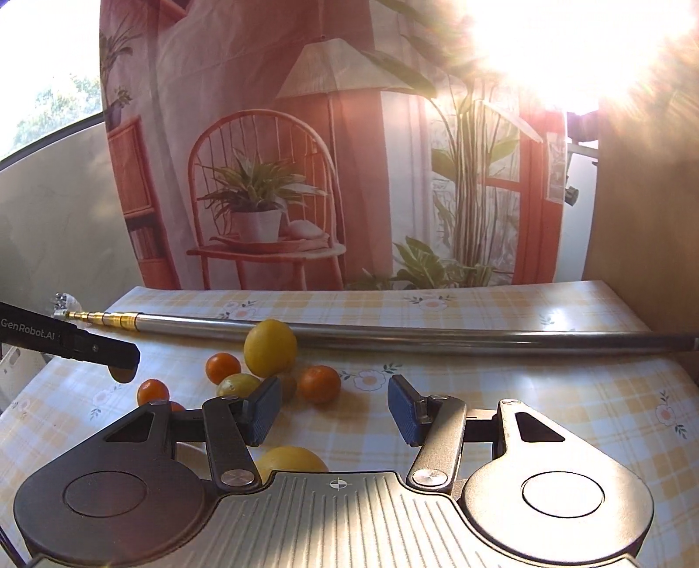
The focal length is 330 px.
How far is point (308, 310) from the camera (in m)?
0.452
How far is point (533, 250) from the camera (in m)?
0.607
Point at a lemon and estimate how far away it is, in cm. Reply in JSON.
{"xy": [241, 383], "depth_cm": 27.2}
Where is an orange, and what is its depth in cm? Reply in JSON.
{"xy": [319, 383], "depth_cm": 28.4}
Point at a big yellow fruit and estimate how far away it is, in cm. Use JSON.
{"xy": [270, 342], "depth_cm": 31.0}
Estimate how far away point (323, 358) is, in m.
0.351
